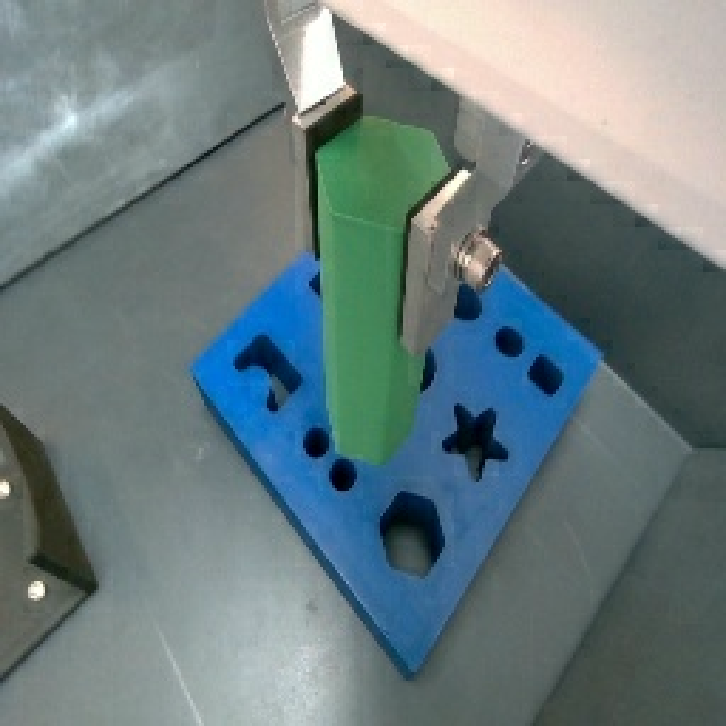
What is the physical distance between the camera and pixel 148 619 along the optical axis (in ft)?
1.042

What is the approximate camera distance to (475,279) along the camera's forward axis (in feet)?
0.363

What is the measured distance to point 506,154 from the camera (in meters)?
0.096

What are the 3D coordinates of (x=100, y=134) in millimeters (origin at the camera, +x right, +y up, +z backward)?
(-272, 183, -469)

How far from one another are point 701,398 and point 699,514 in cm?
7.3

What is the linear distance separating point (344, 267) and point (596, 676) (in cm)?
28.2

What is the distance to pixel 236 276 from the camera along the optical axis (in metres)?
0.445

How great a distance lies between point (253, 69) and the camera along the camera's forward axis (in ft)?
1.759

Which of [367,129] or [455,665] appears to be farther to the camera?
[455,665]

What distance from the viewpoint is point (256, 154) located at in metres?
0.520

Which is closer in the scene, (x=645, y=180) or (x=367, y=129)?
(x=645, y=180)

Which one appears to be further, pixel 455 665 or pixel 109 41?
pixel 109 41

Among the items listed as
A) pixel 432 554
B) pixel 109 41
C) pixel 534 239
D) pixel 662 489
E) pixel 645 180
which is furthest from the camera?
pixel 109 41

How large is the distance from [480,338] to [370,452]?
198 millimetres

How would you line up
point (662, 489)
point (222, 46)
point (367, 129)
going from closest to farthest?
point (367, 129), point (662, 489), point (222, 46)

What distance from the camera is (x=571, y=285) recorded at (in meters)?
0.401

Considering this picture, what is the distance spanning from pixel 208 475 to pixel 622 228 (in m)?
0.367

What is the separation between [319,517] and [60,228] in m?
0.376

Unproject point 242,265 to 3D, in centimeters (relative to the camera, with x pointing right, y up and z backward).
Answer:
(-11.5, 7.5, -45.2)

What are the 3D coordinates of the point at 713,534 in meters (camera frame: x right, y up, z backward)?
(0.245, -0.088, -0.300)

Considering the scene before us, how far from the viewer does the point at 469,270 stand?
0.364 ft

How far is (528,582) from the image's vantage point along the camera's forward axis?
32.4 cm

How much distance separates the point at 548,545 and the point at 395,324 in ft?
0.875
